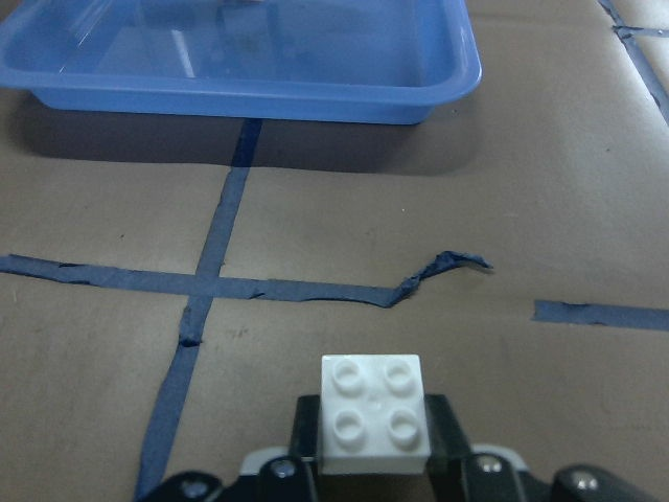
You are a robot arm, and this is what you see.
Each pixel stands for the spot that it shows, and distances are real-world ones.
How far do you reckon the spot at column 478, row 232 is from the spot at column 505, row 214? No need to be exact. Tell me briefly.
2 cm
Where along the depth axis is the spot at column 116, row 456, counting from the camera? No need to be exact. Tell me briefly.
Estimated at 16 cm.
From the camera, how far is the spot at column 505, row 214? No need to be exact. Tell me briefly.
Approximately 23 cm.
Find the distance between the spot at column 478, row 232 and the camera. No need to be exact. Tell me briefly.
22 cm.
